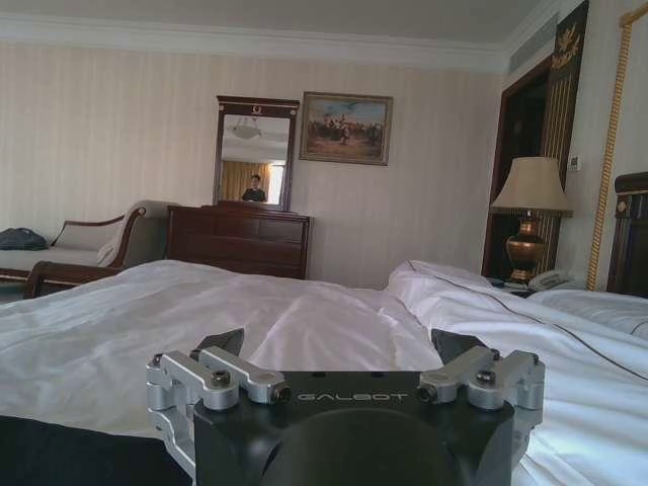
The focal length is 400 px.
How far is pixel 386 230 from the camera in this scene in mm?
3600

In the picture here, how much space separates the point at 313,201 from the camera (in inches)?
142.23

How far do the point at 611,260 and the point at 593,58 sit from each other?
117.6 cm

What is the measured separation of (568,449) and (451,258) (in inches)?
128.95

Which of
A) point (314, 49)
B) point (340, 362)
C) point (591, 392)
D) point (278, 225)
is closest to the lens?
point (591, 392)

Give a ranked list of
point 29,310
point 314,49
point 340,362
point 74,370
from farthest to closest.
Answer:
point 314,49 → point 29,310 → point 340,362 → point 74,370

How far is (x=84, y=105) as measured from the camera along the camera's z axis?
364.8 centimetres

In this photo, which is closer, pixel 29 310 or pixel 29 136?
pixel 29 310

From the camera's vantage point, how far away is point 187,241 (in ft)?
10.54

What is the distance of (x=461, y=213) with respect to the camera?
355.8cm

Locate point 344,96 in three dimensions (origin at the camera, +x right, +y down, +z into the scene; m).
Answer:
(0.222, -1.335, 3.518)

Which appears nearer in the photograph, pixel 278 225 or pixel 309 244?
pixel 278 225

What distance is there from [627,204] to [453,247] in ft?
6.17

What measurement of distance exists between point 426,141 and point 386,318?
276.1 cm

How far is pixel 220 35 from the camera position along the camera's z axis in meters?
3.54

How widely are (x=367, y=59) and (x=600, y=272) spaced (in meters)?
2.56

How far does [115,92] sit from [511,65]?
3509 millimetres

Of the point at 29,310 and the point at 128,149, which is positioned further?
the point at 128,149

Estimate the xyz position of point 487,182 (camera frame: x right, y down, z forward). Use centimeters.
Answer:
(149.8, -57.1, 352.8)

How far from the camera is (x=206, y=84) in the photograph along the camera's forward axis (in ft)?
11.76

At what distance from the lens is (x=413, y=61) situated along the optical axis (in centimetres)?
347.8

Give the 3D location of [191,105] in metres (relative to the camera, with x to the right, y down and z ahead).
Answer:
(-1.169, -1.288, 3.604)

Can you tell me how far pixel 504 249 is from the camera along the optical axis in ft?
11.09
